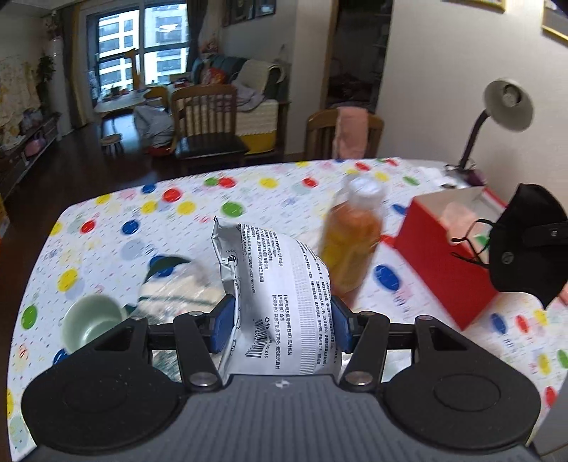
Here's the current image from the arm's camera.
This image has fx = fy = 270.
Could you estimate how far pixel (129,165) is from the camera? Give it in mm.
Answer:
approx. 2150 mm
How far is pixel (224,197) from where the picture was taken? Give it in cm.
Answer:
approx. 51.9 cm
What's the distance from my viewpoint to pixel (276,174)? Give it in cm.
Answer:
approx. 60.5 cm
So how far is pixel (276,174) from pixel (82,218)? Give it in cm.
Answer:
approx. 44.9 cm
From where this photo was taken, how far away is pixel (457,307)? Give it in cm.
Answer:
approx. 31.7 cm
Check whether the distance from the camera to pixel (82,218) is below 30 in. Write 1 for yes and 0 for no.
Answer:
1
